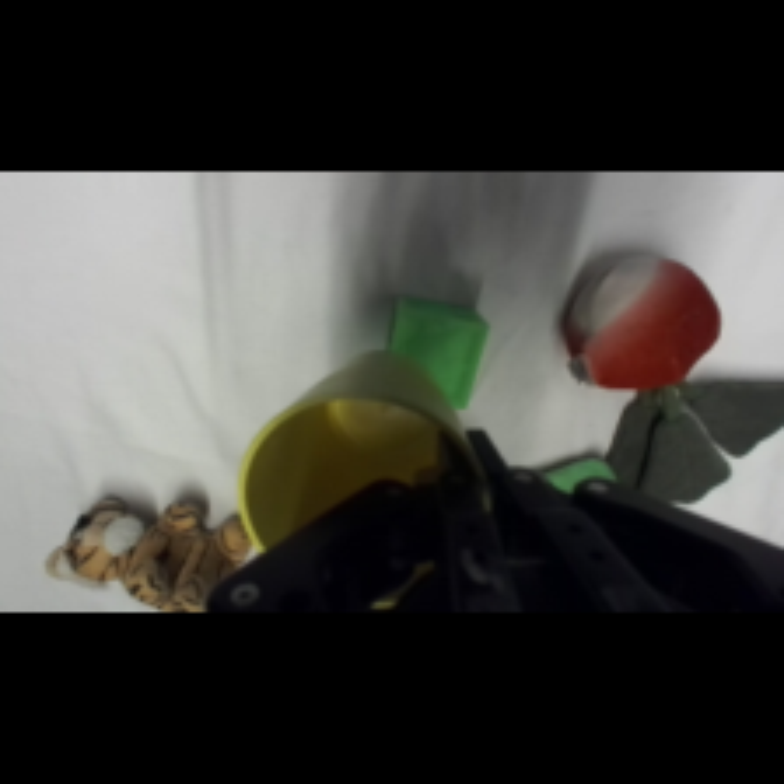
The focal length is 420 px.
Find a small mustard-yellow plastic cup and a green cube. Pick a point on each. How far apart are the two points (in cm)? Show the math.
Small mustard-yellow plastic cup: pixel (379, 418), depth ≈ 20.5 cm
Green cube: pixel (446, 341), depth ≈ 25.6 cm
Offset across the image ≈ 5.9 cm
Depth offset = 25.6 − 20.5 = 5.1 cm
Straight-line distance = √(offset across the image² + depth offset²) = √(5.9² + 5.1²) = 7.8 cm
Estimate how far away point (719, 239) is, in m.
0.28
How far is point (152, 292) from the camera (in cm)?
29.9
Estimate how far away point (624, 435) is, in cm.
32.2
